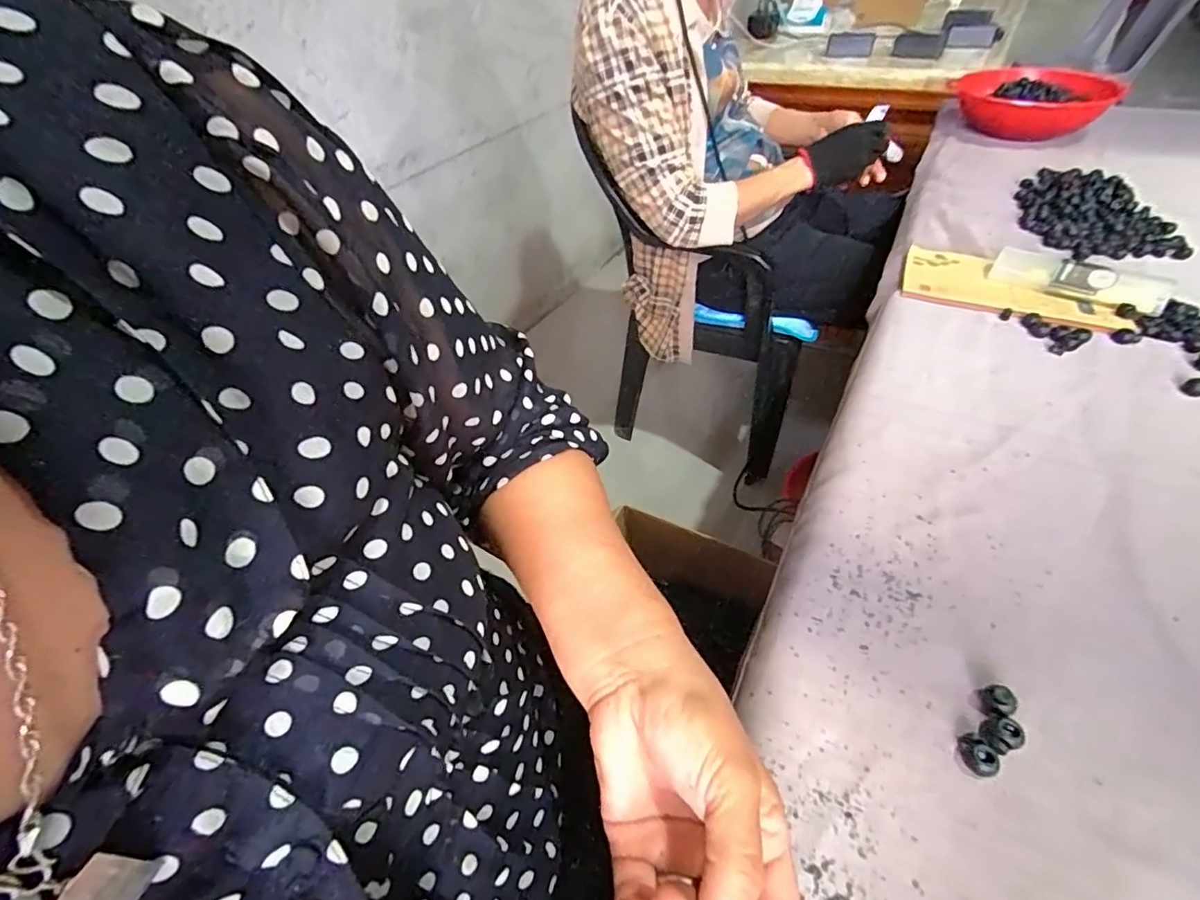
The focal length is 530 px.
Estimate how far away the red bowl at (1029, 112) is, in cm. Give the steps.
Endpoints: (953, 94), (1126, 94)
Real size ≈ 31.1 cm
Apparent size = 1126 − 953 = 173 px
Distance = focal length × real size ÷ apparent size = 530 × 31.1 ÷ 173 = 95.3 cm
